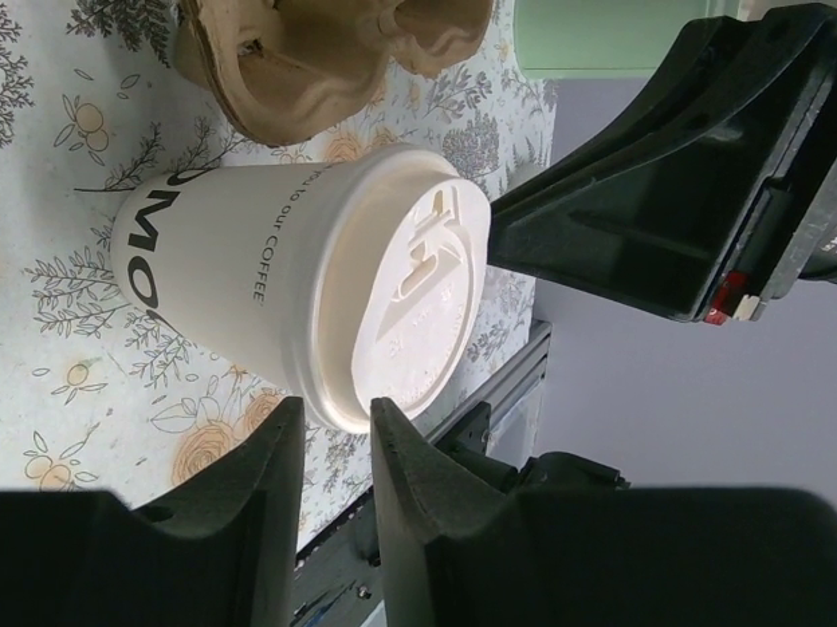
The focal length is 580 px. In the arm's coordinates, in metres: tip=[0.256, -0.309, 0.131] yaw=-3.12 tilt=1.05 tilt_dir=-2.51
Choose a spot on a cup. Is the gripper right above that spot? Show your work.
Cup: at (307, 264)
Spot straight below the gripper: (288, 383)
Gap right in the image ≈ 0.005 m
Gap up in the image ≈ 0.033 m
Image right, in the arm's axes = (cos(yaw), sin(yaw)) = (cos(-3.12), sin(-3.12)) = (-1.000, -0.022)
Image up, in the arm's axes = (-sin(yaw), cos(yaw)) = (0.022, -1.000)
Move = gap right × image right + gap up × image up = 0.005 × (-1.000, -0.022) + 0.033 × (0.022, -1.000) = (-0.004, -0.033) m
New position = tip + move = (0.256, -0.309) + (-0.004, -0.033) = (0.252, -0.342) m
Distance to move = √((-0.004)² + (-0.033)²) = 0.033 m
Lined up (within 0.02 m)? 0.033 ≥ 0.02, so no
